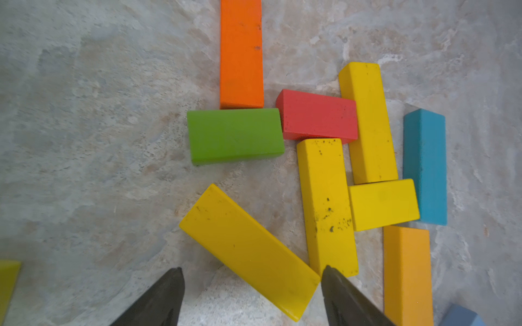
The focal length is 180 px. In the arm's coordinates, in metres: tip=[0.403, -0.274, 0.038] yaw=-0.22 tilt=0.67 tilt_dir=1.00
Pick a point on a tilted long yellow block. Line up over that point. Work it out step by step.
Tilted long yellow block: at (248, 251)
Going straight down, the gripper lands at: (250, 268)
Gap right in the image ≈ -0.001 m
Gap up in the image ≈ 0.008 m
Image right, in the arm's axes = (cos(yaw), sin(yaw)) = (cos(-0.22), sin(-0.22)) = (0.976, -0.218)
Image up, in the arm's axes = (-sin(yaw), cos(yaw)) = (0.218, 0.976)
Move = gap right × image right + gap up × image up = -0.001 × (0.976, -0.218) + 0.008 × (0.218, 0.976) = (0.001, 0.008) m
Goal = tip + move = (0.403, -0.274) + (0.001, 0.008) = (0.404, -0.266) m
Length of the move = √(0.001² + 0.008²) = 0.008 m
Lined up before moving (within 0.02 m)? 0.008 < 0.02, so yes
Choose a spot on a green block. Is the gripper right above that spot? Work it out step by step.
Green block: at (236, 135)
Going straight down, the gripper lands at: (250, 268)
Gap right in the image ≈ -0.009 m
Gap up in the image ≈ 0.072 m
Image right, in the arm's axes = (cos(yaw), sin(yaw)) = (cos(-0.22), sin(-0.22)) = (0.976, -0.218)
Image up, in the arm's axes = (-sin(yaw), cos(yaw)) = (0.218, 0.976)
Move = gap right × image right + gap up × image up = -0.009 × (0.976, -0.218) + 0.072 × (0.218, 0.976) = (0.007, 0.072) m
Goal = tip + move = (0.403, -0.274) + (0.007, 0.072) = (0.410, -0.202) m
Length of the move = √(0.007² + 0.072²) = 0.072 m
Lined up (within 0.02 m)? 0.072 ≥ 0.02, so no
